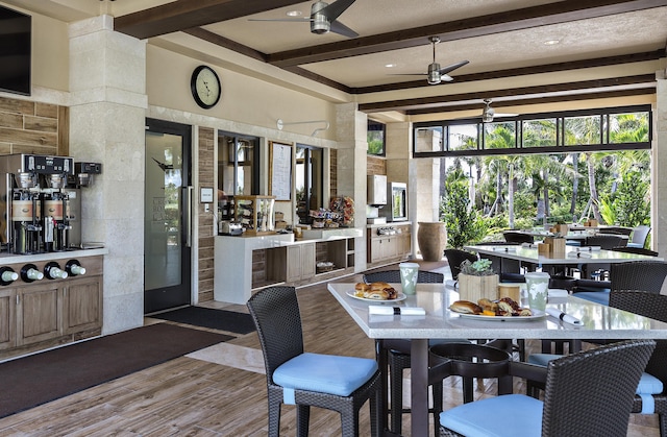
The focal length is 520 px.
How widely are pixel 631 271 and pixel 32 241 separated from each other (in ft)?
15.7

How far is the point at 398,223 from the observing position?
11.1 metres

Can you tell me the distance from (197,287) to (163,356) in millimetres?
2244

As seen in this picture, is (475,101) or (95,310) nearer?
(95,310)

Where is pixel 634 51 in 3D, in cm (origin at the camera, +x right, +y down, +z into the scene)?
(428, -237, 738)

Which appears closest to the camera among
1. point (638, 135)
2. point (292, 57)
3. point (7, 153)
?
point (7, 153)

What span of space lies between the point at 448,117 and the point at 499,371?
991 centimetres

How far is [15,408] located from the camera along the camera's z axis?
3.20m

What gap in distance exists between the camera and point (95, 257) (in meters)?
4.85

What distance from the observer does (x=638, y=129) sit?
12.8 m

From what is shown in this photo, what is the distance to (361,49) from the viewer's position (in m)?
6.64

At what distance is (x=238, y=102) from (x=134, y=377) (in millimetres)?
4400

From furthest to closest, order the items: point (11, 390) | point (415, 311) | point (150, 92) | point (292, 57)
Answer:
1. point (292, 57)
2. point (150, 92)
3. point (11, 390)
4. point (415, 311)

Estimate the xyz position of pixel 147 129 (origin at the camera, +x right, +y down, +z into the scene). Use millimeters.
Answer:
(-2110, -1005, 5883)

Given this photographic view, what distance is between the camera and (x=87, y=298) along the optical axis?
4.77 m

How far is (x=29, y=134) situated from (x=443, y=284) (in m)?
4.07

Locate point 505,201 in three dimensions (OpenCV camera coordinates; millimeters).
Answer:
(6324, -611, 19016)

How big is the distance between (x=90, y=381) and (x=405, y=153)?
29.3 ft

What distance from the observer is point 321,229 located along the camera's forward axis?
27.6 feet

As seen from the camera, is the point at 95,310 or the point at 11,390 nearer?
the point at 11,390

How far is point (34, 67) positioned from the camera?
4836 millimetres

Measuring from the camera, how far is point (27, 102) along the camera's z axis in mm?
4773

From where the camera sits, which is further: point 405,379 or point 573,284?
point 573,284
